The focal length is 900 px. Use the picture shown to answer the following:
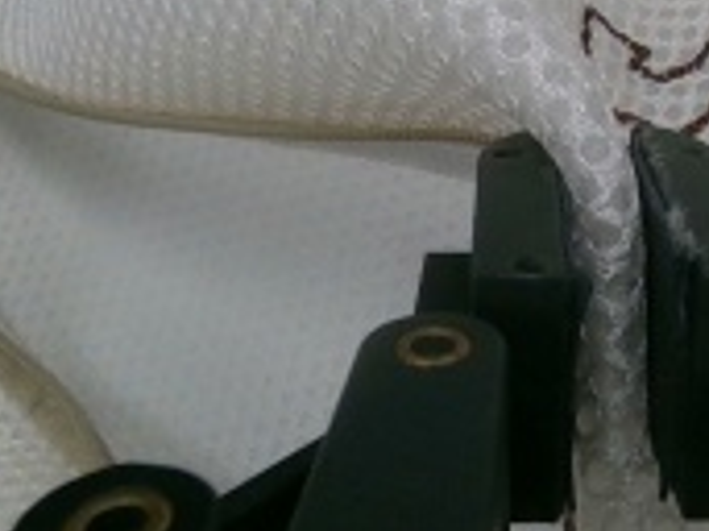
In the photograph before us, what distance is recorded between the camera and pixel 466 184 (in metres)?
0.151

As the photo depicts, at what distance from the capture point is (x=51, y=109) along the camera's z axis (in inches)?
7.06

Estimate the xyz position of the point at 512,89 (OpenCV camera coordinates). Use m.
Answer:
(0.018, -0.020, 0.102)

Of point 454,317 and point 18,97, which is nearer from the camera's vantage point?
point 454,317

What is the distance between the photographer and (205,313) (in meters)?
0.172

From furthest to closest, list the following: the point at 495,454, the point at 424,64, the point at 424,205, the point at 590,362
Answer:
1. the point at 424,205
2. the point at 424,64
3. the point at 590,362
4. the point at 495,454

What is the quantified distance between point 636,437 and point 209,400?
0.088m

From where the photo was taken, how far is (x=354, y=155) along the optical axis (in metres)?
0.160

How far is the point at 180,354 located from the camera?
17.2 centimetres

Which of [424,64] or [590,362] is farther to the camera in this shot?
[424,64]

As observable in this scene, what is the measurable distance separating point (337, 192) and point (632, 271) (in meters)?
0.081

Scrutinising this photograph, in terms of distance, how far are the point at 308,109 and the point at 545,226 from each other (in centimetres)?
7.1

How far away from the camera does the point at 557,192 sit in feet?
0.297

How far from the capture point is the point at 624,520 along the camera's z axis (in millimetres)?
96

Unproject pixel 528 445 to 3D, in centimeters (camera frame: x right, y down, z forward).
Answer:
(1.6, 1.6, 8.0)

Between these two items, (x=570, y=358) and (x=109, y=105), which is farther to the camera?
(x=109, y=105)

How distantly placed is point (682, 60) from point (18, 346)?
13.0 cm

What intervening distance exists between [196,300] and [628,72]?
88 millimetres

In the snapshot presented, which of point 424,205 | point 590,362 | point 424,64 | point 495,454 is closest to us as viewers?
point 495,454

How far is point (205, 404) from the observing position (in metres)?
0.163

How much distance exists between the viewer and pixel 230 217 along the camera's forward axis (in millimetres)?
172

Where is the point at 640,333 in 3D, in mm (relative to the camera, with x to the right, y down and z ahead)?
(30, 7, 91)
